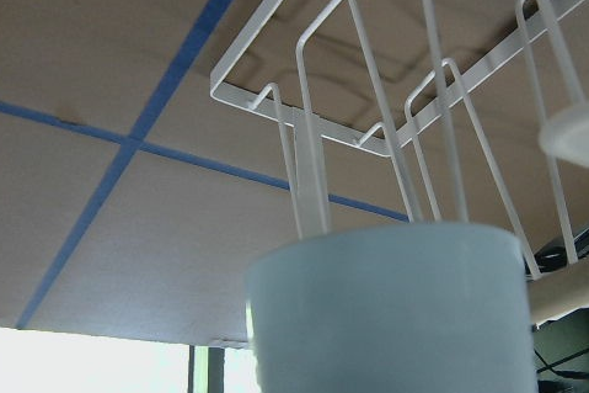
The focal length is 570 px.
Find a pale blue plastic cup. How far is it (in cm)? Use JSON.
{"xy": [392, 364], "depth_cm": 10.8}
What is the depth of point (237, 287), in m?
0.60
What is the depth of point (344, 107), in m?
0.36
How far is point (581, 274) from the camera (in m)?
0.17
